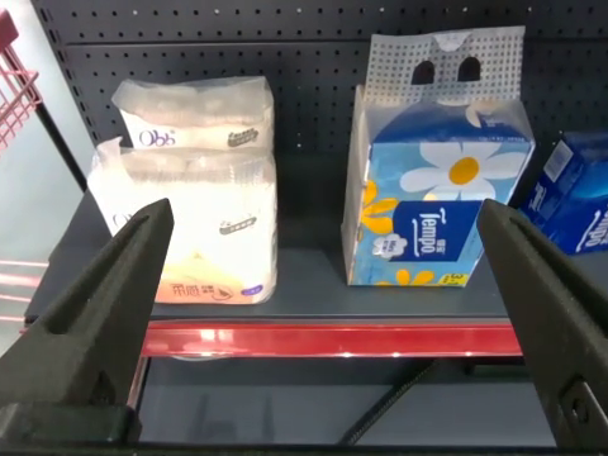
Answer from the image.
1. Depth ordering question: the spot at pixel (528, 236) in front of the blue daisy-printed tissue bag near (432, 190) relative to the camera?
Yes.
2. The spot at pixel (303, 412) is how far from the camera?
Approximately 75.6 cm.
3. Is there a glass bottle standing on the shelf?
No, there is no glass bottle on the shelf.
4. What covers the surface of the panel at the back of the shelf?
Rows of small holes
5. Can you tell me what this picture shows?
A gripper's two dark fingers reach toward a dark shelf with a red front edge, where several packs of tissues stand against a perforated back panel.
